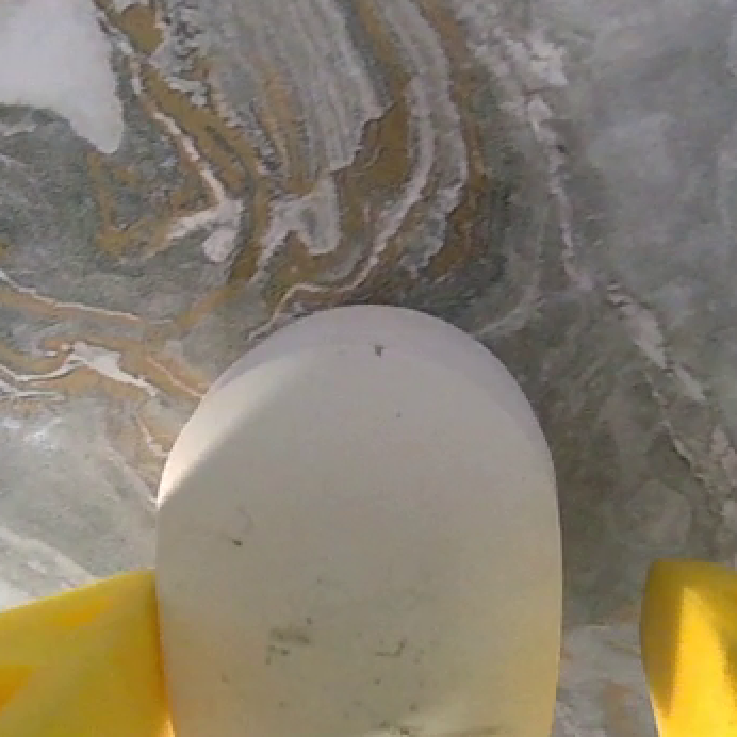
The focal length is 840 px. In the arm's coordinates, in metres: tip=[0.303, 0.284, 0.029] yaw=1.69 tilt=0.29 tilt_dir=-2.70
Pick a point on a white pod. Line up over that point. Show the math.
White pod: at (363, 578)
Going straight down, the gripper lands at: (414, 605)
Error right in the picture ≈ -0.004 m
Error up in the picture ≈ 0.011 m
Picture right, in the arm's axes = (cos(yaw), sin(yaw)) = (cos(1.69), sin(1.69)) = (-0.119, 0.993)
Picture up, in the arm's axes = (-sin(yaw), cos(yaw)) = (-0.993, -0.119)
Move = error right × picture right + error up × picture up = -0.004 × (-0.119, 0.993) + 0.011 × (-0.993, -0.119) = (-0.010, -0.005) m
New position = tip + move = (0.303, 0.284) + (-0.010, -0.005) = (0.293, 0.279) m
Length of the move = √((-0.010)² + (-0.005)²) = 0.011 m
Lined up before the move (within 0.02 m)? 0.011 < 0.02, so yes
